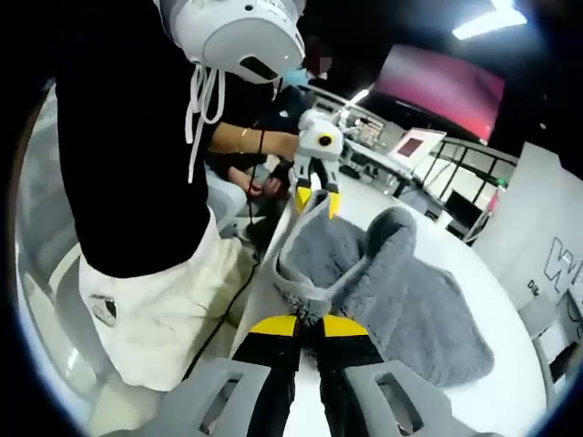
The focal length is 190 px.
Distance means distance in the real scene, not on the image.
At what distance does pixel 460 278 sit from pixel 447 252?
16.3 centimetres

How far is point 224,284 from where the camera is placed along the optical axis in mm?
310

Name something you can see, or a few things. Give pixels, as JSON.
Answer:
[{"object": "towel", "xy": [410, 292]}, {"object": "pink screen", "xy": [446, 86]}]

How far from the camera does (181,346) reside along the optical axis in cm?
18.7

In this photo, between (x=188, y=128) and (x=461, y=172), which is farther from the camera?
(x=461, y=172)

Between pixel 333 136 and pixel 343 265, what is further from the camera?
pixel 333 136

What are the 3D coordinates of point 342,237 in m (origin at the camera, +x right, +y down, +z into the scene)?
(0.055, 0.013, 0.260)

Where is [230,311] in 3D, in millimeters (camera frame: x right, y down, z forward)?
(-126, 147, 298)

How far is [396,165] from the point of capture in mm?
749

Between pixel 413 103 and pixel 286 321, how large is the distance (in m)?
0.929

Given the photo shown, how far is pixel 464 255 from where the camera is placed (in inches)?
26.09

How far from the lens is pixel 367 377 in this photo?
4.9 centimetres

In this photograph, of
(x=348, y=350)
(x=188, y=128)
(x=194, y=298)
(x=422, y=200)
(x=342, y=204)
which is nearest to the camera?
(x=348, y=350)

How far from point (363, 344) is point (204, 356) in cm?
25.6

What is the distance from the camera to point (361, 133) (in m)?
4.159

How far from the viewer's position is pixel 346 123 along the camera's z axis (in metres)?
4.232

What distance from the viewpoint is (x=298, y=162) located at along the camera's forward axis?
13.53 inches

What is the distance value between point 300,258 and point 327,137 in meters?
0.228
